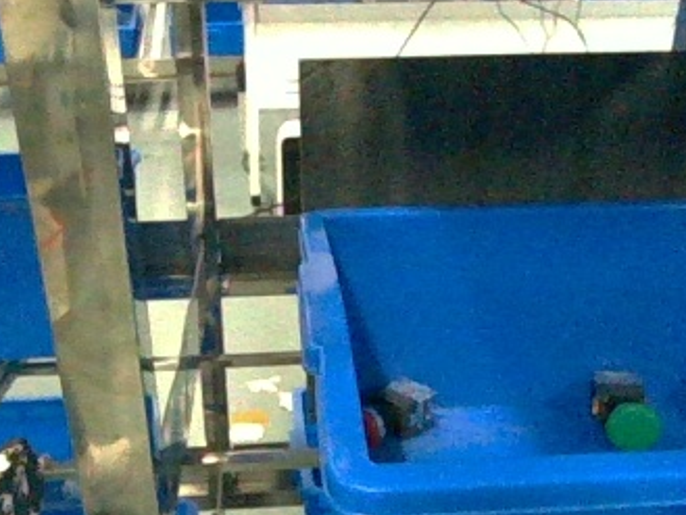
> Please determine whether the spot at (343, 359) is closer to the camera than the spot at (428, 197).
Yep
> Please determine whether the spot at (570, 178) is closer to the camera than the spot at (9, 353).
Yep
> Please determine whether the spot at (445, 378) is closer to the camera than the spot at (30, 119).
Nope
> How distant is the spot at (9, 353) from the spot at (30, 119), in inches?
22.2 in
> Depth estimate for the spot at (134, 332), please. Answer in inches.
14.2 in
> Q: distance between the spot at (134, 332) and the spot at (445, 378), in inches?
13.9 in
